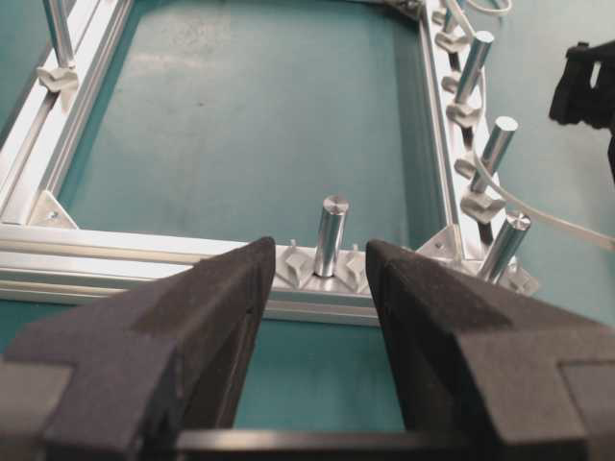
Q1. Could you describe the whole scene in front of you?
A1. A frame of silvery metal rails lies on a green surface, with short metal posts standing along its sides and a pale cable running along the right. Two dark gripper fingers reach in from the bottom, on either side of a post on the near rail. A black object is partly visible at the right edge.

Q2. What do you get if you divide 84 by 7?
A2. 84 divided by 7 is 12.

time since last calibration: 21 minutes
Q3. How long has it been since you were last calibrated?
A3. It has been 21 minutes since the last calibration.

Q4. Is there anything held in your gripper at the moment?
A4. No, the two dark fingers are apart with nothing held between them.

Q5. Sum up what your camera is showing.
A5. My gripper's two dark fingers are near a metal rail frame fitted with short upright posts on a green surface.

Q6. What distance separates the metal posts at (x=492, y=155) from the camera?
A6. That's 34.6cm.

